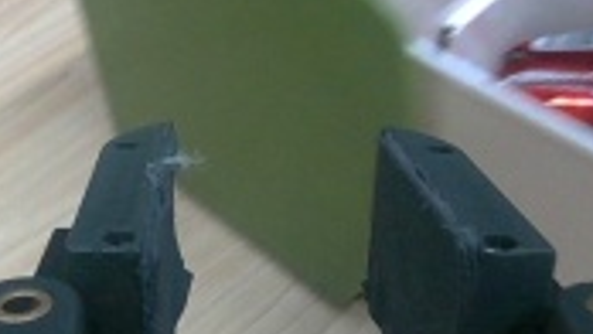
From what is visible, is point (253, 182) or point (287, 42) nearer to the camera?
point (287, 42)

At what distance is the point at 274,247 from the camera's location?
0.255 meters

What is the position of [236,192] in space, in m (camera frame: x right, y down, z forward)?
(-0.021, 0.009, 0.251)

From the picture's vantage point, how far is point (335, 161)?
19.8cm

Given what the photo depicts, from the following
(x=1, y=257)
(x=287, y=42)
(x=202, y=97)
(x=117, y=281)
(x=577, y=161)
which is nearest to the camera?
(x=117, y=281)

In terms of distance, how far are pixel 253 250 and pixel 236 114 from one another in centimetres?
6.7

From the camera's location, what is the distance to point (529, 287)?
77 millimetres

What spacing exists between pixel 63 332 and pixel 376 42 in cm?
11.0

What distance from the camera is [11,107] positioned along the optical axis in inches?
12.75

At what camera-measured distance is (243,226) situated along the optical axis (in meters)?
0.263

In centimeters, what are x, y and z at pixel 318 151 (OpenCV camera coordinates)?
(0.5, -0.4, 20.0)

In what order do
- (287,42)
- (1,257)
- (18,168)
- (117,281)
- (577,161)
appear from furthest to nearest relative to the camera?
1. (18,168)
2. (1,257)
3. (287,42)
4. (577,161)
5. (117,281)

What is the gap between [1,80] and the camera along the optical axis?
13.23 inches

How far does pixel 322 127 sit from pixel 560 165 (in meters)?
0.063

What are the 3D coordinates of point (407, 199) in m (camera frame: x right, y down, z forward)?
(0.013, 0.004, 0.093)

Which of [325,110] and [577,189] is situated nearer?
[577,189]

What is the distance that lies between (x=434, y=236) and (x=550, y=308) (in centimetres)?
1.4

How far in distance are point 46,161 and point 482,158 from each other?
199 millimetres

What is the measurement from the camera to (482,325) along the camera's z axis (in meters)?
0.078

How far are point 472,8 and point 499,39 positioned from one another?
0.041 m

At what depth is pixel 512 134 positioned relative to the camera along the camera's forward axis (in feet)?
0.503

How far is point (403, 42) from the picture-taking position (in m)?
0.155
